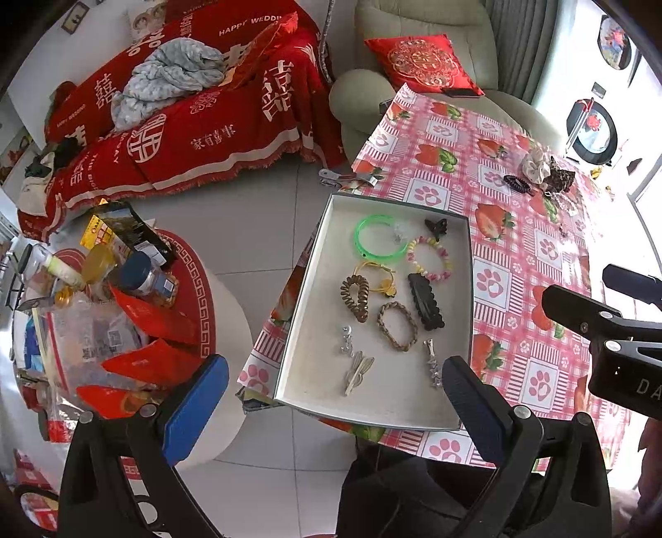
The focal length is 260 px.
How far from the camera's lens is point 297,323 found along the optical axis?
302 mm

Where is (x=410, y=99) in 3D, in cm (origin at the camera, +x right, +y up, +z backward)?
(20.6, 49.2, -53.6)

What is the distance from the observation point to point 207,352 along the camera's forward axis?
0.511 meters

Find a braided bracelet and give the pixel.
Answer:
(397, 327)

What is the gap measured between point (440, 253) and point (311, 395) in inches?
10.18

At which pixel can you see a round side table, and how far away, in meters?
[231, 338], 0.604 meters

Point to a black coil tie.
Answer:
[517,184]

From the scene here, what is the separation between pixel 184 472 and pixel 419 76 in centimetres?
184.0

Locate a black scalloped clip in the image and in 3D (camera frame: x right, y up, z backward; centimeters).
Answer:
(426, 302), at (12.0, -2.6, -31.2)

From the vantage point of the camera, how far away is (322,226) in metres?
0.343

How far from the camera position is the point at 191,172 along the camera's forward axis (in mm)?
1031

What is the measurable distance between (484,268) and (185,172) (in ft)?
4.242

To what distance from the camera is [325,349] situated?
301 millimetres

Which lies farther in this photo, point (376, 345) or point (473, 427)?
point (376, 345)

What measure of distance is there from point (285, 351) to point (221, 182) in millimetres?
1210

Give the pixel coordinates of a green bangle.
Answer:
(379, 239)

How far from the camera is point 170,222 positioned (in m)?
1.109

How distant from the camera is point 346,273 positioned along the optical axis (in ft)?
1.118

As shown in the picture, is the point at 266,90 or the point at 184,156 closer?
the point at 266,90

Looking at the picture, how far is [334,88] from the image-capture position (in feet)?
2.357

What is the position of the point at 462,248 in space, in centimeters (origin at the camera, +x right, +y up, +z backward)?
(18.9, 5.0, -33.9)

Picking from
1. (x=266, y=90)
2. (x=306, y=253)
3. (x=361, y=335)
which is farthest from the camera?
(x=266, y=90)

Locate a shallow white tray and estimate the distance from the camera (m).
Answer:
[298,331], 0.306 m
